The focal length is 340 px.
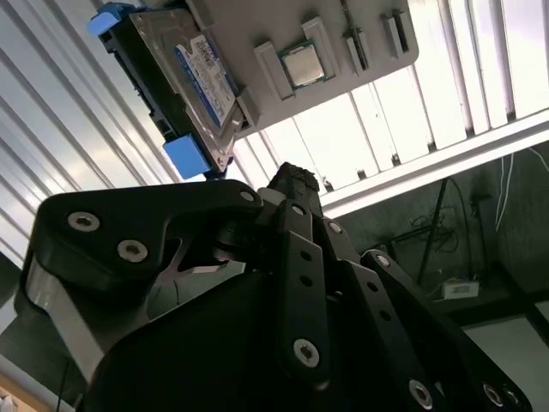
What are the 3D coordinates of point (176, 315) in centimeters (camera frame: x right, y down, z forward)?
(-1.9, 2.2, 6.8)

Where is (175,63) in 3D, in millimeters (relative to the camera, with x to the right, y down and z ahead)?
(-60, -87, 208)

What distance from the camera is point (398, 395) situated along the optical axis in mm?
62

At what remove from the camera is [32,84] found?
0.35m

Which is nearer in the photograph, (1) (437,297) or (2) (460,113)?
(2) (460,113)

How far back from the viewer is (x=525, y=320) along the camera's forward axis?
5.084 ft

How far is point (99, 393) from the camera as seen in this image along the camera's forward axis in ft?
0.16

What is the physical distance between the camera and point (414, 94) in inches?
13.43

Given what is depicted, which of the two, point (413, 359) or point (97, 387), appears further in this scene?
point (413, 359)

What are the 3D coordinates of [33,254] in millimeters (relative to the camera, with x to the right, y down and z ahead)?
(-52, 11, 73)

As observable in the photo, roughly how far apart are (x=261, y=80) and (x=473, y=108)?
218 millimetres

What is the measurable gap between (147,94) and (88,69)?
7.78 inches

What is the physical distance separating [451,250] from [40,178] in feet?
5.03

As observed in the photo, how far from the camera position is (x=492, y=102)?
34.0cm

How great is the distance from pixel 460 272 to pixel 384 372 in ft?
5.65

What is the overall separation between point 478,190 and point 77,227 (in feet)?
4.99

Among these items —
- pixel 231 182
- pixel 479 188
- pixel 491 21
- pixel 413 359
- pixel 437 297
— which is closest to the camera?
pixel 413 359

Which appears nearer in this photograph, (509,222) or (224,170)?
(224,170)

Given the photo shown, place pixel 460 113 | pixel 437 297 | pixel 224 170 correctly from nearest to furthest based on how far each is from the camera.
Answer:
1. pixel 224 170
2. pixel 460 113
3. pixel 437 297

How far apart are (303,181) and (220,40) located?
0.22m

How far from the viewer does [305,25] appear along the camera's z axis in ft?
0.97

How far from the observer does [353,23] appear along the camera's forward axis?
0.30 m

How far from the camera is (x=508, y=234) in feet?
4.69
